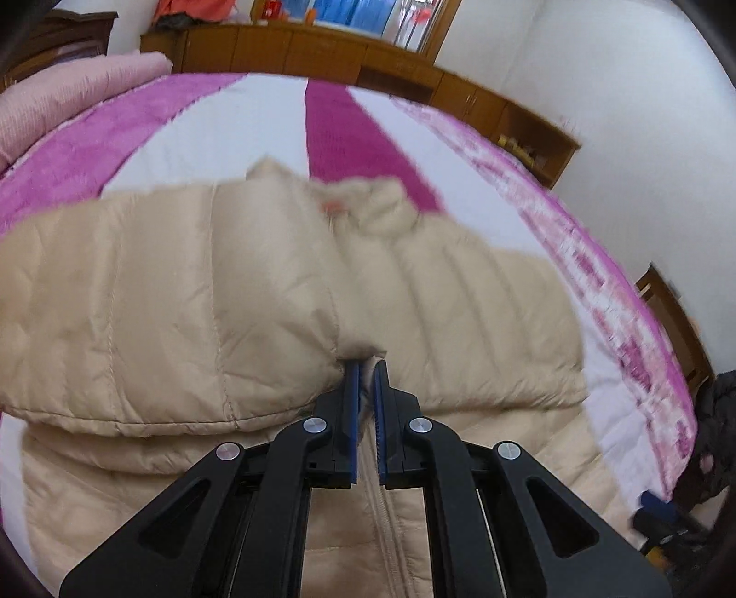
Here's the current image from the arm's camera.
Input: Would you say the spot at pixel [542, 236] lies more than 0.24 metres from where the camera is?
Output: Yes
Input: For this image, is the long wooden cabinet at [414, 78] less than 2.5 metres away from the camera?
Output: Yes
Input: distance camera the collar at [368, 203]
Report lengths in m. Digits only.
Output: 0.271
